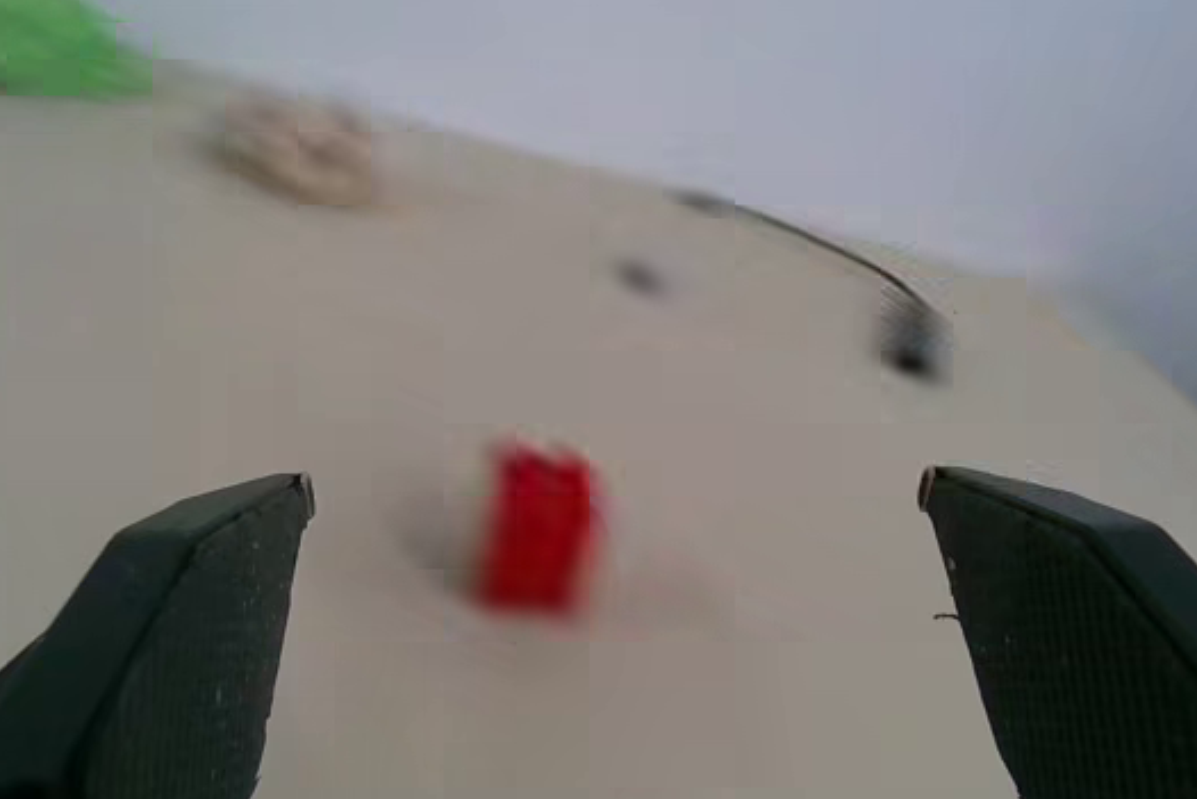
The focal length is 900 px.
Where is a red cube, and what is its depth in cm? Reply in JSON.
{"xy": [538, 524], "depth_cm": 25.1}
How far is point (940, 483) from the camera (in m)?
0.10
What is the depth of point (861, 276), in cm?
71.2
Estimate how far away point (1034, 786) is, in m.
0.08
